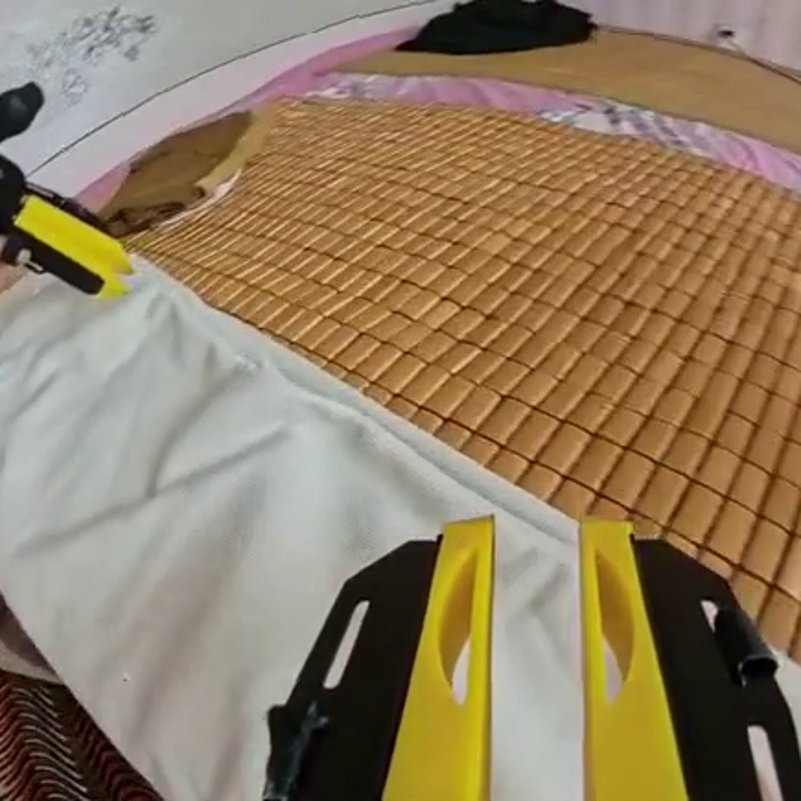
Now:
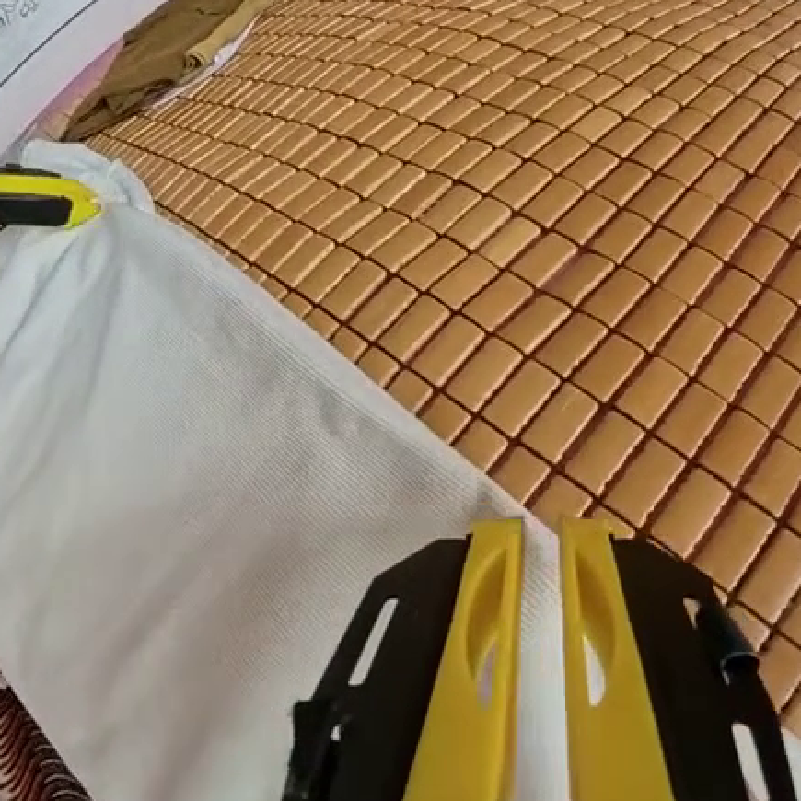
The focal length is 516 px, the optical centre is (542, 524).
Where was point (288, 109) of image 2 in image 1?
[278, 233]
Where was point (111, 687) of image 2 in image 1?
[139, 579]
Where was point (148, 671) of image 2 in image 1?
[175, 559]
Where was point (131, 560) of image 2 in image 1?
[172, 491]
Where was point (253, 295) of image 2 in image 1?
[272, 336]
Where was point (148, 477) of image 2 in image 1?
[190, 442]
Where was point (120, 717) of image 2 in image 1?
[143, 599]
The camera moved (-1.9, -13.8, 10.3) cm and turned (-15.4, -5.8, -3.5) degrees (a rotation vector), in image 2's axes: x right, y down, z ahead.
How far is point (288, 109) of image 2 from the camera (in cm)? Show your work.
In image 1: (278, 233)
Lens distortion: too large to triangulate
Depth ≈ 32.6 cm
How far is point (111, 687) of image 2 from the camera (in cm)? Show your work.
In image 1: (139, 579)
Lens distortion: too large to triangulate
Depth ≈ 19.6 cm
